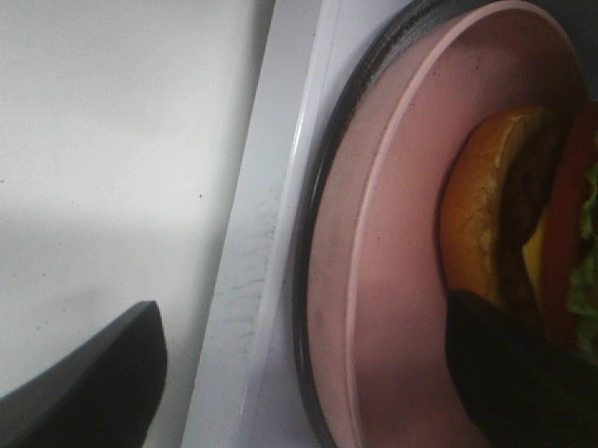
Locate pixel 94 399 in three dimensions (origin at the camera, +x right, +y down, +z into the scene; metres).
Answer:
(-0.037, 0.035, 0.086)

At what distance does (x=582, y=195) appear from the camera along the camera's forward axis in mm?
149

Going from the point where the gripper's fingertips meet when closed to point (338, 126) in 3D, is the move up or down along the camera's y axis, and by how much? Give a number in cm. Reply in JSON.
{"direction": "up", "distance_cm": 5.7}

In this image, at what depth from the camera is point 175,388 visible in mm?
184

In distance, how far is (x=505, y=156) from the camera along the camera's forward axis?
0.172m

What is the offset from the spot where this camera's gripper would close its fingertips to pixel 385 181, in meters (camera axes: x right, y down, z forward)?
(0.031, -0.041, 0.050)

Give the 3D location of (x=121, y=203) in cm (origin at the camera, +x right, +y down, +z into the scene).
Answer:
(-6.0, -0.2, 15.9)

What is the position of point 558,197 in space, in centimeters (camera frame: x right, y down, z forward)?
(8.5, -0.3, 15.5)

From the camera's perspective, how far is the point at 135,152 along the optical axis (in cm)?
15.9

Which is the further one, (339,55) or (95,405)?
(339,55)

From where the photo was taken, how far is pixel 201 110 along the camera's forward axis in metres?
0.173

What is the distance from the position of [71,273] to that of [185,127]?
6.3 centimetres

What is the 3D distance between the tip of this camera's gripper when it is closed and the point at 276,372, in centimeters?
3.6

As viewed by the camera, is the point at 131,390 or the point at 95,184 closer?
the point at 131,390

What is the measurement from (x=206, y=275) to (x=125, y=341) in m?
0.086

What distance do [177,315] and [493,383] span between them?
0.120 meters

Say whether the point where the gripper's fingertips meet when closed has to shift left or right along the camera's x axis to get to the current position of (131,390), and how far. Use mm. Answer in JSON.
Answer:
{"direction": "left", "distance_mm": 37}

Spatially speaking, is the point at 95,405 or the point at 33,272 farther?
the point at 33,272

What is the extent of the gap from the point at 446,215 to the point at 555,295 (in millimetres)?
46

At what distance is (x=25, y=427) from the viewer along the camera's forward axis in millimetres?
63

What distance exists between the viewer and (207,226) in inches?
7.16

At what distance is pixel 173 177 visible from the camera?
0.556 ft

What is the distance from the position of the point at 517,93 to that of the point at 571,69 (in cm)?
2.2

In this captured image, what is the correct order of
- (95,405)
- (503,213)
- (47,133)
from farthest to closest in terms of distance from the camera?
(503,213), (47,133), (95,405)

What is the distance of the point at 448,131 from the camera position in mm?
184

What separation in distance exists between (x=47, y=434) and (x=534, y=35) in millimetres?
189

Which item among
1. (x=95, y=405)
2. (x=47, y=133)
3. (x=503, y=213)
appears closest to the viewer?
(x=95, y=405)
